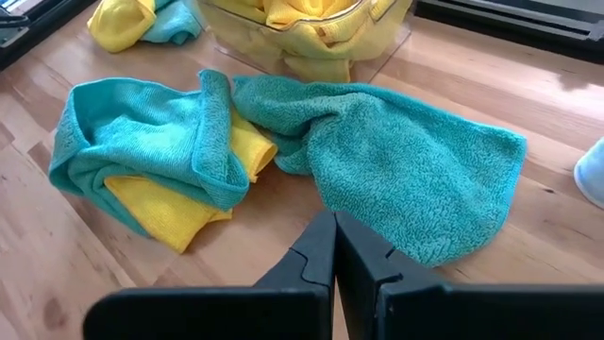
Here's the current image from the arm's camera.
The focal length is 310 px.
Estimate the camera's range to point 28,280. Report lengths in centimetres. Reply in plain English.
I'd estimate 29.3 centimeters.
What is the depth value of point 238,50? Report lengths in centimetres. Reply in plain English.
Point 238,50 sits about 39.4 centimeters away.
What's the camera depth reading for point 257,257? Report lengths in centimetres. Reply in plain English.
26.0 centimeters, roughly.
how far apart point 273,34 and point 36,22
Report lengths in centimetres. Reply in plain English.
Around 50.4 centimeters, point to point.
